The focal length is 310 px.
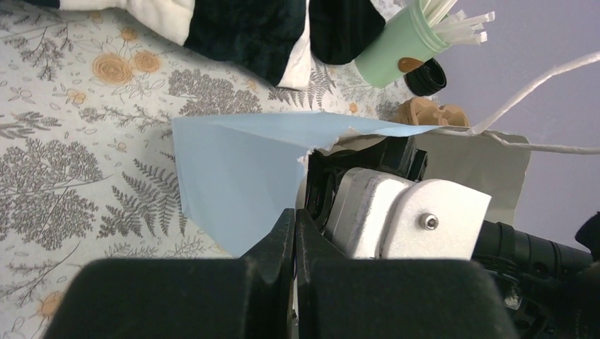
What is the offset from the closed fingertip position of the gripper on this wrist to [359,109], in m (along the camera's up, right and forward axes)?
(0.142, 0.115, 0.439)

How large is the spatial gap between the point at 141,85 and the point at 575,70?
2.701 ft

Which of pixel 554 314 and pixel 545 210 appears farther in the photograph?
pixel 545 210

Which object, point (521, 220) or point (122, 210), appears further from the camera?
point (521, 220)

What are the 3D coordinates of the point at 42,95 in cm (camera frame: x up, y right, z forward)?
(7.8, -26.2, 30.3)

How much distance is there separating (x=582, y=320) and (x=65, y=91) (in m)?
0.431

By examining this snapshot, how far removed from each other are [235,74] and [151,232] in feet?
0.814

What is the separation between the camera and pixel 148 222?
0.329 metres

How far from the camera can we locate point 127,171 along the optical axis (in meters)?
0.330

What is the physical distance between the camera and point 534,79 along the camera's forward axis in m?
0.689

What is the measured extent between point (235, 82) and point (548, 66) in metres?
0.688

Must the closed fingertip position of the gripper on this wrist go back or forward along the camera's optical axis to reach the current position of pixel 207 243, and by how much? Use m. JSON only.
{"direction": "forward", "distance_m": 0.210}

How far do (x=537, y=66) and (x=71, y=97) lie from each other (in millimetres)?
873

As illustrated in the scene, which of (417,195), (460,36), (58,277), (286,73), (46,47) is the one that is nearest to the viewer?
(417,195)

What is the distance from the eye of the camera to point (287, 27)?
39.8 cm

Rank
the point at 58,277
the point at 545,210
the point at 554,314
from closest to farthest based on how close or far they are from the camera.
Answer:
the point at 554,314 → the point at 58,277 → the point at 545,210

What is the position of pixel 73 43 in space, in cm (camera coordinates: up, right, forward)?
(14.3, -25.2, 33.3)

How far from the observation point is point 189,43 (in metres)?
0.370

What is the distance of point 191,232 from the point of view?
0.352m

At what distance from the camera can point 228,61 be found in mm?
404

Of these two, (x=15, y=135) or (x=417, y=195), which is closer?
(x=417, y=195)

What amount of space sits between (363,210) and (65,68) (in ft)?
1.226

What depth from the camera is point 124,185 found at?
1.065 feet

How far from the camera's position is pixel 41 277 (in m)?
0.268

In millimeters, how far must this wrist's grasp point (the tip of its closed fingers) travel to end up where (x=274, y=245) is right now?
55

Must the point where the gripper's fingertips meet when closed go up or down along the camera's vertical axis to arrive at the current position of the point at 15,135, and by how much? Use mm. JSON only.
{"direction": "up", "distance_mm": 53}

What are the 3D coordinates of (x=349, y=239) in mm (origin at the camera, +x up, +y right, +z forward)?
(-22, 16, 101)
